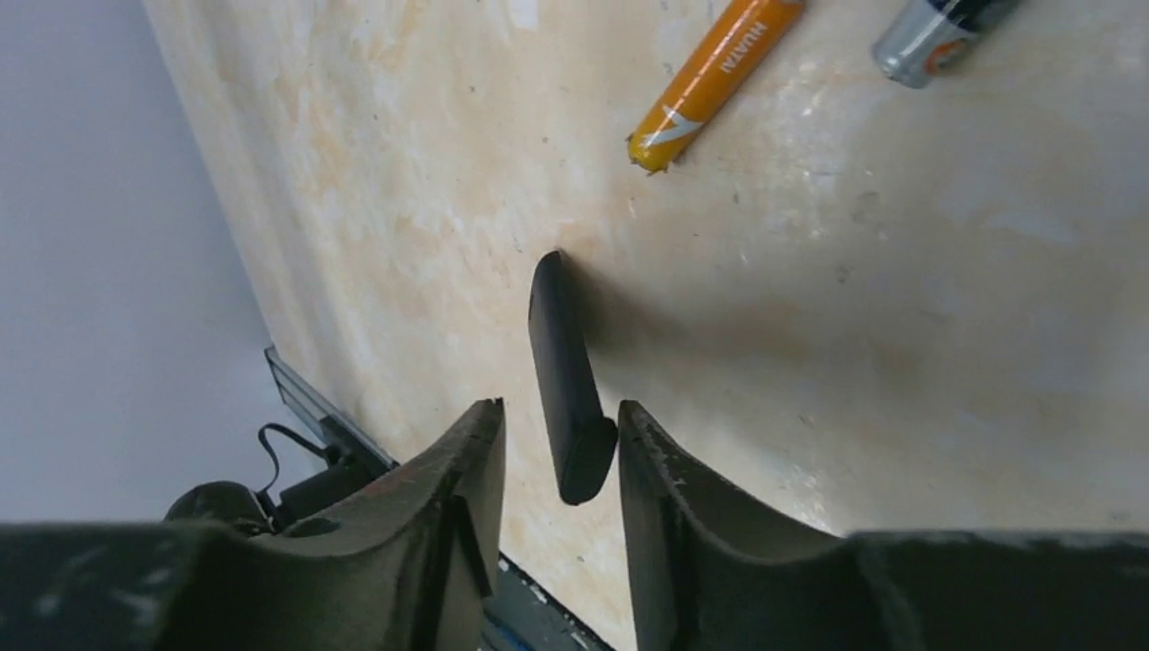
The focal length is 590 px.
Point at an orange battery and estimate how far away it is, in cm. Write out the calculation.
Pixel: (714, 80)
Edges: (690, 57), (734, 94)
Span in the image = √((734 − 690)² + (94 − 57)²) = 57 px
True span ≈ 1.0 cm
Depth = focal length × true span / span in the image = 590 × 1.0 / 57 = 10.4 cm
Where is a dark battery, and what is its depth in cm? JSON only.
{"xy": [934, 38], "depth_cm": 7.8}
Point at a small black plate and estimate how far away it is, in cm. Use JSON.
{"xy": [562, 368], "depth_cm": 14.6}
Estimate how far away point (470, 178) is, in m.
0.20
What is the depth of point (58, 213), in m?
0.55
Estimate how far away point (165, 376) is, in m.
0.63
